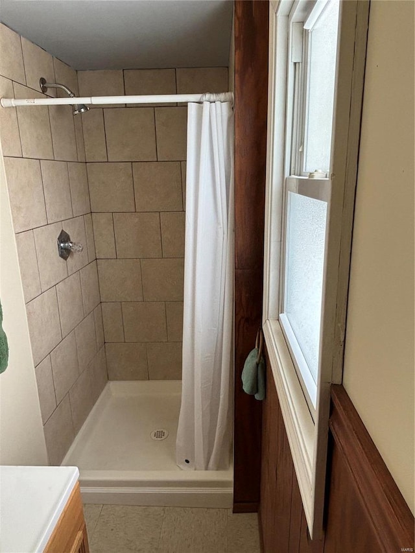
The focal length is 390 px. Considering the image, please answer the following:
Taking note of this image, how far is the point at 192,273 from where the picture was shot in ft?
5.84

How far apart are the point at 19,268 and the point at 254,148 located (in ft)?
3.59

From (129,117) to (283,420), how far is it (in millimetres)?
2000

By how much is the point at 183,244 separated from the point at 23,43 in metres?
1.35

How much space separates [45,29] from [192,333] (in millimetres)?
1499

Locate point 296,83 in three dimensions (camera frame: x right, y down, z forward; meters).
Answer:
(0.27, -0.58, 1.17)

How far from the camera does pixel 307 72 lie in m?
1.10

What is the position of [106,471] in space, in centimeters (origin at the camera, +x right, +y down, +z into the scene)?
(-52, 100, 201)

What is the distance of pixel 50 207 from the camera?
1966mm

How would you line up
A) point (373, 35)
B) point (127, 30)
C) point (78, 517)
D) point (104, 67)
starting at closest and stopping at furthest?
point (373, 35) → point (78, 517) → point (127, 30) → point (104, 67)

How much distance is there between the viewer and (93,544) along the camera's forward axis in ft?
5.81

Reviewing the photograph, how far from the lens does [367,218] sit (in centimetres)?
48

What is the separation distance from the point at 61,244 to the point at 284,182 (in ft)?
4.25

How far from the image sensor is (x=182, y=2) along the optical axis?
59.9 inches

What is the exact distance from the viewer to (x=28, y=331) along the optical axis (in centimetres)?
172

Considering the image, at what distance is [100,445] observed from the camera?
2.30 m

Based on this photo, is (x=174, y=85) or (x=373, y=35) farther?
(x=174, y=85)

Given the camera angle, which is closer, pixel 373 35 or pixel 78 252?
pixel 373 35

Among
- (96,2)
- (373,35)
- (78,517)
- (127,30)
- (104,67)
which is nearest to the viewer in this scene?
(373,35)

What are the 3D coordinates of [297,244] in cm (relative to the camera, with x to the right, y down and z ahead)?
(27, -10, 116)

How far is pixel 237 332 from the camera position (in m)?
1.66

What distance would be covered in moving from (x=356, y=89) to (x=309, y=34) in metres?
0.73

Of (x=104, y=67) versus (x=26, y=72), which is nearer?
(x=26, y=72)
